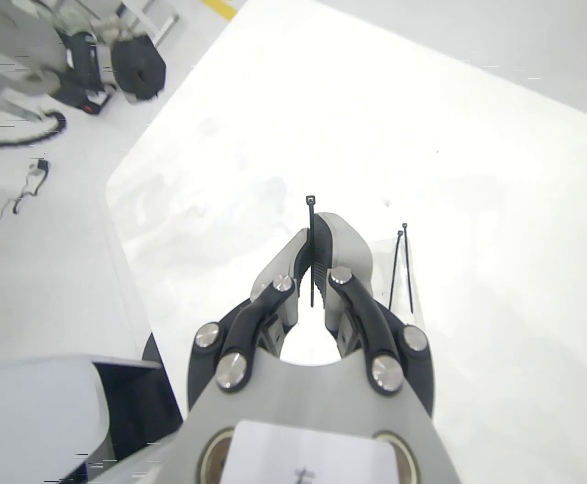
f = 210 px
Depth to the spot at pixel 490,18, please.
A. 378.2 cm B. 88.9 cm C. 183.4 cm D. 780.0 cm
B. 88.9 cm
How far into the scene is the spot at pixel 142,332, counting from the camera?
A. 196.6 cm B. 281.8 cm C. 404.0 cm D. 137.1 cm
D. 137.1 cm
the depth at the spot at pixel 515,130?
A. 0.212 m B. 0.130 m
A. 0.212 m
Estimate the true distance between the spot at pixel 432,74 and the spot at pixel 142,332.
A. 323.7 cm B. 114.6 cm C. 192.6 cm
C. 192.6 cm
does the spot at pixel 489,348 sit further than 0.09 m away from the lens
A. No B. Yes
B. Yes
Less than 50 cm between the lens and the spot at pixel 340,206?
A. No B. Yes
B. Yes
